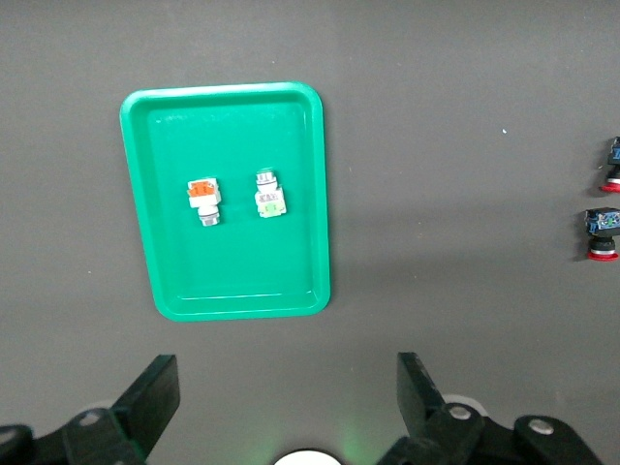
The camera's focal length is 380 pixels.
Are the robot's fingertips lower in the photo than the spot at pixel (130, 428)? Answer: No
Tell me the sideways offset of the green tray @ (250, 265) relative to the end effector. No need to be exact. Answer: 3 inches left
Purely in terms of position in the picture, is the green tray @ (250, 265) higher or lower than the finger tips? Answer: Higher
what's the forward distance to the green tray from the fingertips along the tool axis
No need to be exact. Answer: Roughly 16 inches
